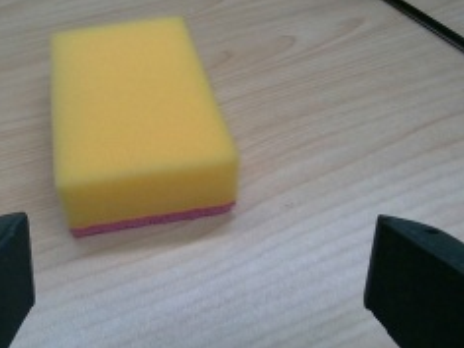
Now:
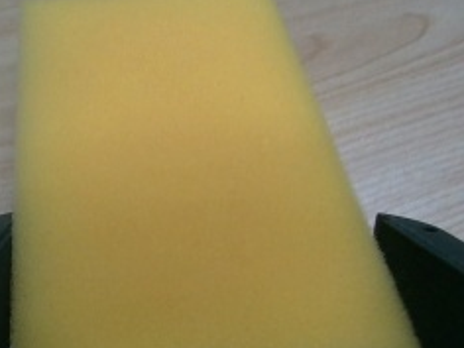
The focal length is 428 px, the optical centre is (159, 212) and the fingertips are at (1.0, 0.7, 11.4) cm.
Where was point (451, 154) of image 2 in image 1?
[301, 103]
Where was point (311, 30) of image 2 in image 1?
[224, 48]
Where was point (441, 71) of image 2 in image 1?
[299, 64]
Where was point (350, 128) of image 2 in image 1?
[244, 95]
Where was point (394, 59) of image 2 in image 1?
[272, 60]
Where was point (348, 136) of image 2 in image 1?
[243, 98]
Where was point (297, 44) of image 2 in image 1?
[215, 55]
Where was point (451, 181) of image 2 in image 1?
[299, 116]
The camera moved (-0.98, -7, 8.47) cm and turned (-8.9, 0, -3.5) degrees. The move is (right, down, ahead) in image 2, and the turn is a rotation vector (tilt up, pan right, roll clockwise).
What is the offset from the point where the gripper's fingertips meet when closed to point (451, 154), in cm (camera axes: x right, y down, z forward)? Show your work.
Match in image 1: (301, 103)
Lens distortion: small
Without the rotation = (301, 103) rotated by (8.9, 0, 3.5) degrees = (317, 38)
Disparity in x = 317 - 451 = -134 px
Pixels from centre = 317 - 159 = 158 px
Depth = (focal length · move right - pixels from centre · move ahead) / disparity = (428 · (-0.98) - 158 · 8.47) / (-134) = (-419.44 - 1338.26) / (-134) = -1757.7 / (-134) = 13.1 cm
Right of the camera = (x - centre x) · depth / focal length = (451 - 159) · 13.1 / 428 = 8.9 cm
Down from the camera = (y - centre y) · depth / focal length = (154 - 212) · 13.1 / 428 = -1.8 cm
Offset = (right, down, depth) - fingertips = (8.9, -1.8, 13.1) - (1.0, 0.7, 11.4) = (7.9, -2.5, 1.7) cm
Would closing now pinch that exact spot? no
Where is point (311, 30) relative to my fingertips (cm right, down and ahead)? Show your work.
Match in image 1: (224, 48)
Lens distortion: small
Without the rotation = (224, 48) rotated by (8.9, 0, 3.5) degrees = (242, -29)
Disparity in x = 242 - 311 = -69 px
Pixels from centre = 242 - 159 = 83 px
Depth = (focal length · move right - pixels from centre · move ahead) / disparity = (428 · (-0.98) - 83 · 8.47) / (-69) = (-419.44 - 703.01) / (-69) = -1122.45 / (-69) = 16.3 cm
Right of the camera = (x - centre x) · depth / focal length = (311 - 159) · 16.3 / 428 = 5.8 cm
Down from the camera = (y - centre y) · depth / focal length = (30 - 212) · 16.3 / 428 = -6.9 cm
Offset = (right, down, depth) - fingertips = (5.8, -6.9, 16.3) - (1.0, 0.7, 11.4) = (4.8, -7.6, 4.9) cm
Would closing now pinch that exact spot? no
